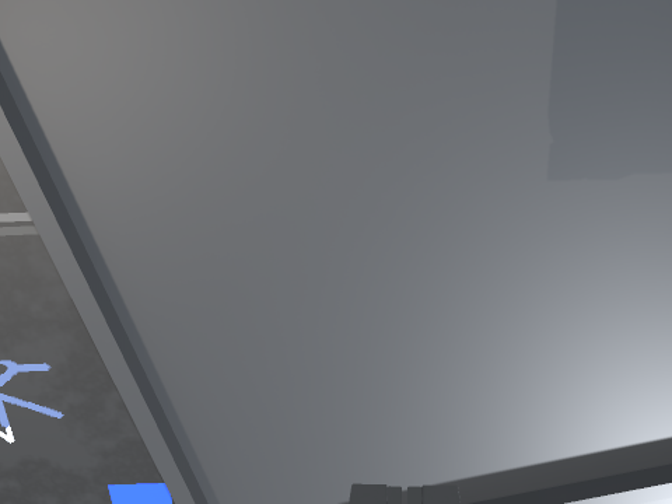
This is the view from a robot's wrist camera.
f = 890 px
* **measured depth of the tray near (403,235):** 9.1 inches
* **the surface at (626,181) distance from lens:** 8.7 inches
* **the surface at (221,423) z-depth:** 10.4 inches
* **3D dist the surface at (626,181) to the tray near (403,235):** 2.3 inches
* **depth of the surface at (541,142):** 8.6 inches
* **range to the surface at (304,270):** 9.4 inches
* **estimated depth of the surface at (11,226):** 9.4 inches
